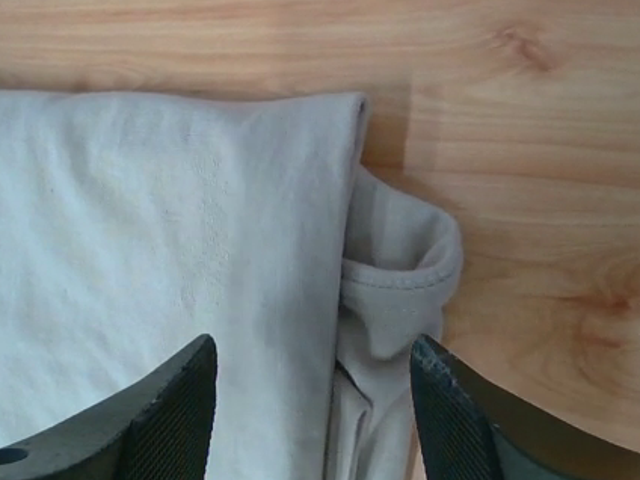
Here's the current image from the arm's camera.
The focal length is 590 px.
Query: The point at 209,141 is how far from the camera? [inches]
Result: ~7 inches
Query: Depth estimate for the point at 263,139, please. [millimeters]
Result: ~158 millimeters
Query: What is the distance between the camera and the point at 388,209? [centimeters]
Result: ~15 centimeters
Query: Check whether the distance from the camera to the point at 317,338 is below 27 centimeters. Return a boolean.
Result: true
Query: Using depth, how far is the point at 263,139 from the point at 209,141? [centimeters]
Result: ~2 centimeters
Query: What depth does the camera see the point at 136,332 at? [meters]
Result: ~0.19 meters
